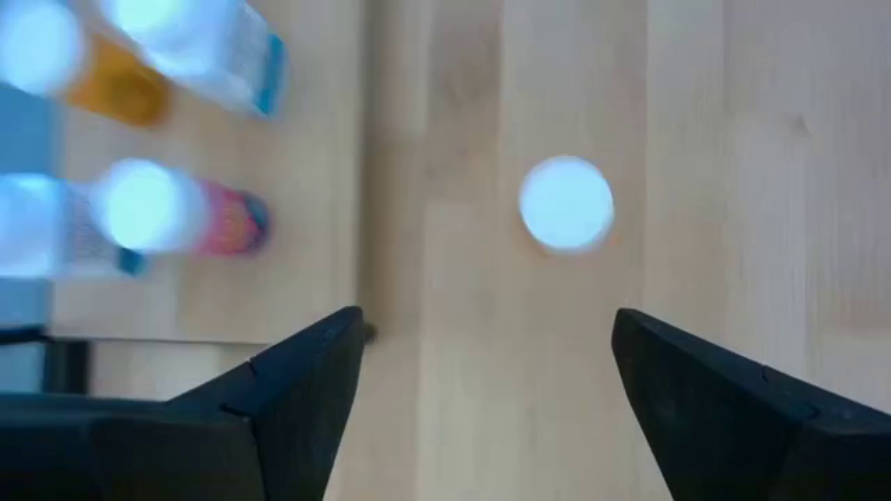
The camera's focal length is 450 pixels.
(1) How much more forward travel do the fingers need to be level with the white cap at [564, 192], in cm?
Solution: Roughly 12.6 cm.
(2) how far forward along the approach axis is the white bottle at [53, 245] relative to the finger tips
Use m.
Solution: Roughly 0.104 m.
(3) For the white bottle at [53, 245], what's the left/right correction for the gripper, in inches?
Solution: 7.9 in to the left.
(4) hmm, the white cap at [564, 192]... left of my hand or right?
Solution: Right.
